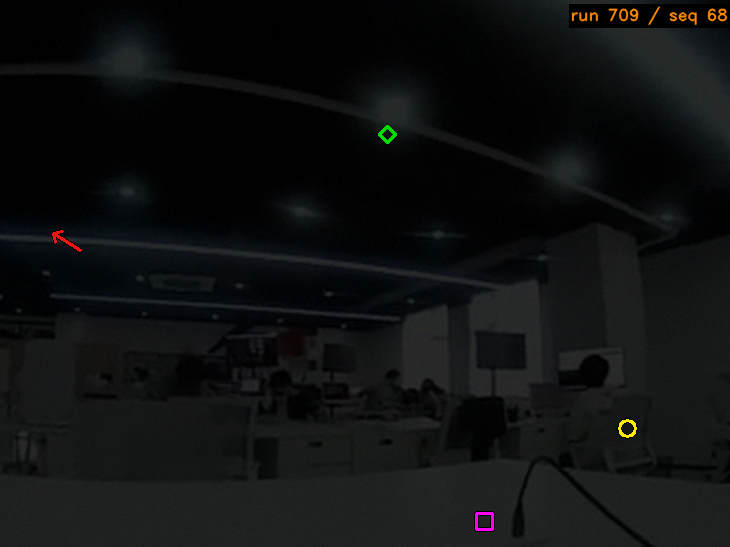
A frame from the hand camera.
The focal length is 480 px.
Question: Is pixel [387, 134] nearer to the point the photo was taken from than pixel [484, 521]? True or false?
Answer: False.

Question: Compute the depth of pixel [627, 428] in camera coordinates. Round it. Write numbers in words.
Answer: Two hundred eighty-eight centimetres.

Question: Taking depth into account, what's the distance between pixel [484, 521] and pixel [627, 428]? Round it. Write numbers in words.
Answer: Two hundred ninety-one centimetres.

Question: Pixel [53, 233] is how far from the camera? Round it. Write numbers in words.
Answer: Four hundred sixty-one centimetres.

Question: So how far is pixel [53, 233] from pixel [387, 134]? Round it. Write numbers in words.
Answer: Three hundred eighty-seven centimetres.

